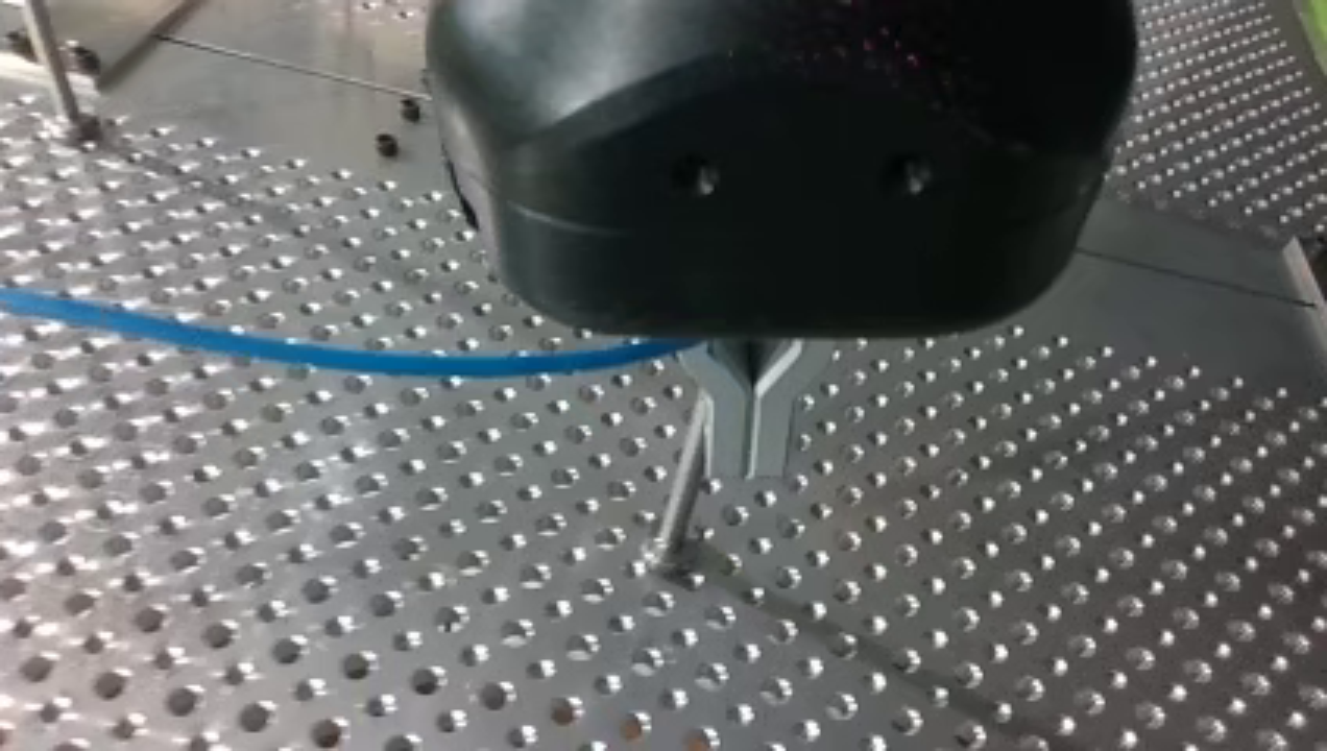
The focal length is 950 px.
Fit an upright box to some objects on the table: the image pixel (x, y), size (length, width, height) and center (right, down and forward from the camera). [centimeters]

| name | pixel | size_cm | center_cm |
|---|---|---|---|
| metal post | [668, 552] | [1.4, 1.1, 6.1] | [0.5, 3.8, 28.9] |

